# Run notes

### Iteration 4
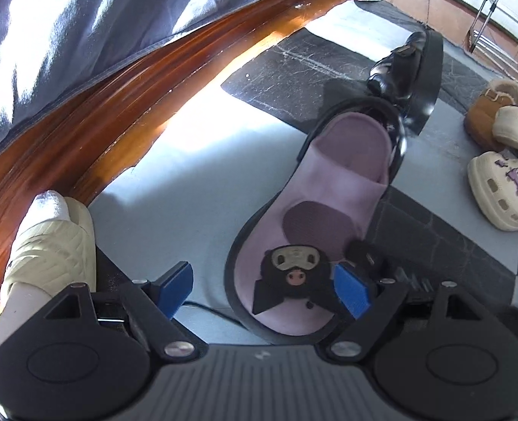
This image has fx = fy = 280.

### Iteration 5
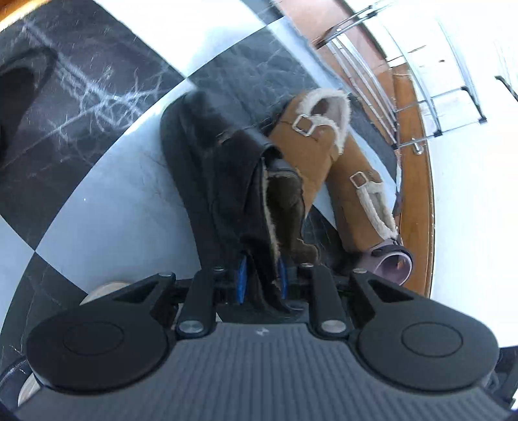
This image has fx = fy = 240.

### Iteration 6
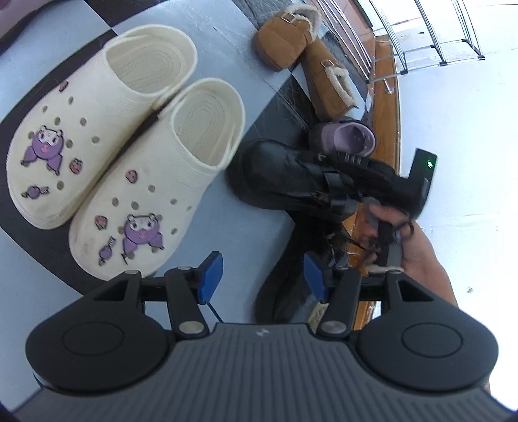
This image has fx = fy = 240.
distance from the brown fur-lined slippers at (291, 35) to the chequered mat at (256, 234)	39 centimetres
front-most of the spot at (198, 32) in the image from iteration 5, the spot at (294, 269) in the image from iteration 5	the spot at (294, 269) in the image from iteration 5
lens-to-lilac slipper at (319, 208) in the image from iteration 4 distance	23 centimetres
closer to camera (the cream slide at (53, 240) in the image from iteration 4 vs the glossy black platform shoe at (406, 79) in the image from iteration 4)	the cream slide
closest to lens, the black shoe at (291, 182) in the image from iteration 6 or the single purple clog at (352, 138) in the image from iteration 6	the black shoe
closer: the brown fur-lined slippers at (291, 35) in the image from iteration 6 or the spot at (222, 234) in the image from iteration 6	the spot at (222, 234) in the image from iteration 6
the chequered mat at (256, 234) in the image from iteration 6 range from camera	38 centimetres
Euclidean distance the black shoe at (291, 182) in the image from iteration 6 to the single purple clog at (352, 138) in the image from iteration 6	29 centimetres
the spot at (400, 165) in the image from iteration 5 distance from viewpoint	69 centimetres
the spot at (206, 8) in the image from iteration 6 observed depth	32 centimetres
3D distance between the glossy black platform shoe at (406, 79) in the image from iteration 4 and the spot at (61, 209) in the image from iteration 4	46 centimetres
